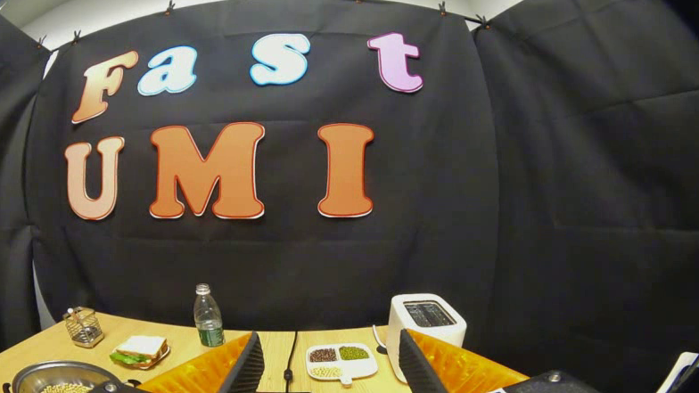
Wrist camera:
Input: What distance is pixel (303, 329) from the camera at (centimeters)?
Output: It's 78.2 cm away.
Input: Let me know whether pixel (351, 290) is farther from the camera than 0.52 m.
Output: Yes.
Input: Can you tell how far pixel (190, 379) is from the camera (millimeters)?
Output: 77 mm, roughly.
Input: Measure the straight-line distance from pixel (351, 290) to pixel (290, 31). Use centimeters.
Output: They're about 99.3 cm apart.
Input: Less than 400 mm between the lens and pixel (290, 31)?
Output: No.
